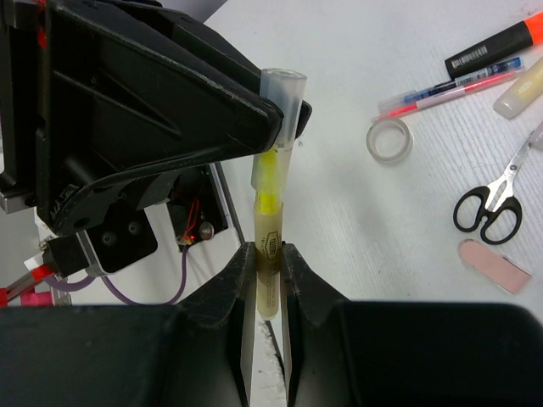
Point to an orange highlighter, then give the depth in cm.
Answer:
(501, 47), 32.9 cm

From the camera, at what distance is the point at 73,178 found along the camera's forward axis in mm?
139

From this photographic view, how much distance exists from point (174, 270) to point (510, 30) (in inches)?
21.93

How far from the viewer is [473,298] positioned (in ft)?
1.129

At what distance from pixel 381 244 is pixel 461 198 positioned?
100mm

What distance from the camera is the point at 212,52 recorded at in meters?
0.125

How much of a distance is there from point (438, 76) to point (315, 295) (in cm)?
37.6

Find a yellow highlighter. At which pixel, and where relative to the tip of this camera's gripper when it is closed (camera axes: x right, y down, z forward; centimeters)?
(270, 230), offset (0.1, -1.0, -2.2)

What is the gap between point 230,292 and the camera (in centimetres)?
8.7

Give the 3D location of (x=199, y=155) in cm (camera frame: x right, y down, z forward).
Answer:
(-2.2, -1.5, 10.8)

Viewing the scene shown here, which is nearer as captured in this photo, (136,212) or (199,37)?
(199,37)

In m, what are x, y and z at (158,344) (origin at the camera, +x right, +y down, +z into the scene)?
(-0.011, 0.014, 0.033)

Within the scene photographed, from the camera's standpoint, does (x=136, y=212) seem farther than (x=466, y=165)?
No

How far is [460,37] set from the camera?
14.21 inches

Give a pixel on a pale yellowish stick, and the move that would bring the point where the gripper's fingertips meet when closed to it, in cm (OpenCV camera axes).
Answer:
[522,94], offset (24.7, -12.6, 17.3)

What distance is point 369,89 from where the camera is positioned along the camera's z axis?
16.22 inches

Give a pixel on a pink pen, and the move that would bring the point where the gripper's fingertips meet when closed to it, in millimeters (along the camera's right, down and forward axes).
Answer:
[479, 86], offset (221, -142, 197)

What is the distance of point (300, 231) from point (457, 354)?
42.6 centimetres

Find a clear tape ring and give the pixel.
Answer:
[389,141]

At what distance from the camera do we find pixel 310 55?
1.503 ft

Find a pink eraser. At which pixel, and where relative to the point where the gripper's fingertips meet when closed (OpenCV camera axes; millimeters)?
[495, 264], offset (211, 38, 159)

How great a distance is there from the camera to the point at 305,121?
0.112 meters

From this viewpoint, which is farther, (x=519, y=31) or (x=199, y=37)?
(x=519, y=31)
